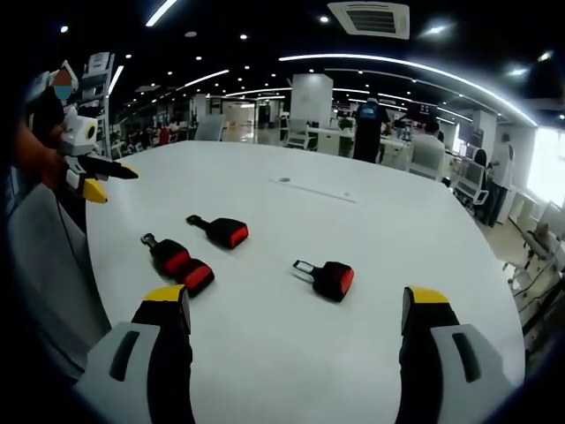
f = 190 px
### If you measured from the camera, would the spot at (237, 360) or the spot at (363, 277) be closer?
The spot at (237, 360)

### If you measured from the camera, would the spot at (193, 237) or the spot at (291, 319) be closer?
The spot at (291, 319)

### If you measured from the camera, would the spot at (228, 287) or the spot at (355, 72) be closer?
The spot at (228, 287)

